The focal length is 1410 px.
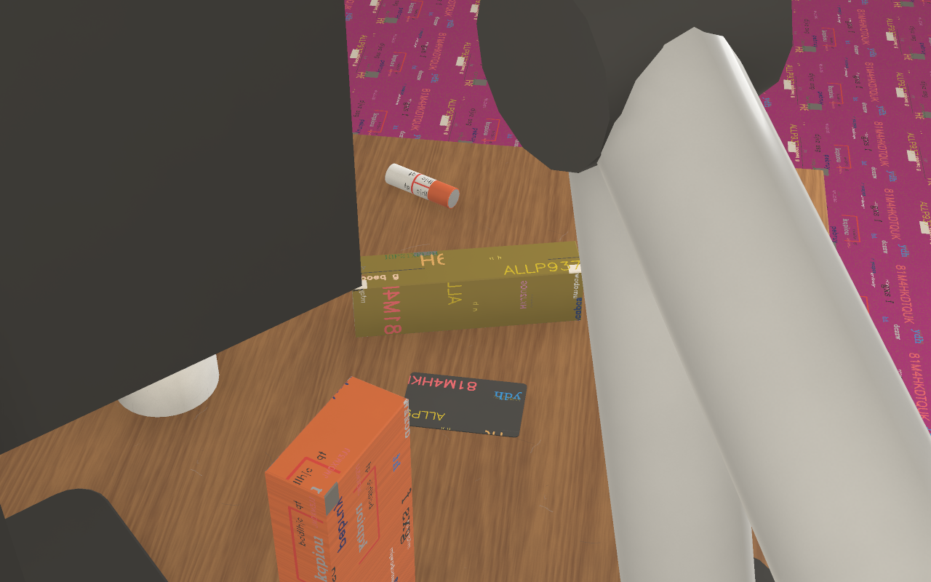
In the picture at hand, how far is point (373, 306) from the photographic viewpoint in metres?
1.05

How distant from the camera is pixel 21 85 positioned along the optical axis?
65.9 cm

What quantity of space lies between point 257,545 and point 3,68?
1.261ft

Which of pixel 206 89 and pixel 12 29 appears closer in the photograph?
pixel 12 29

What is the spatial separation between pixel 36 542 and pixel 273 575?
6.06 inches

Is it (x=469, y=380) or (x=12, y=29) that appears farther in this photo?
(x=469, y=380)

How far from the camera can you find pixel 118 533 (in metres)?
0.91

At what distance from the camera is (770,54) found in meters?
0.53

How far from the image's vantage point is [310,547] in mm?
747

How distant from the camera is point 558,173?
4.029 ft

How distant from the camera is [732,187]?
1.552 ft

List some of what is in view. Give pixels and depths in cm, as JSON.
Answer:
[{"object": "battery", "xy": [422, 185], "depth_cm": 118.8}]

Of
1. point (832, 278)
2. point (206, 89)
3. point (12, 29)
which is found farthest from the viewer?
point (206, 89)

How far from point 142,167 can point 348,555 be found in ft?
0.77

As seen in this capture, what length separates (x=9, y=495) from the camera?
37.28 inches

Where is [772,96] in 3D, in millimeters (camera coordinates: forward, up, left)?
(2830, 389, -615)

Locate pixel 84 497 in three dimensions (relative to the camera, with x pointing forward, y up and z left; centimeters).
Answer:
(93.3, -13.6, 25.2)

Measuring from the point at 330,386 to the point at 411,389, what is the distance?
59mm
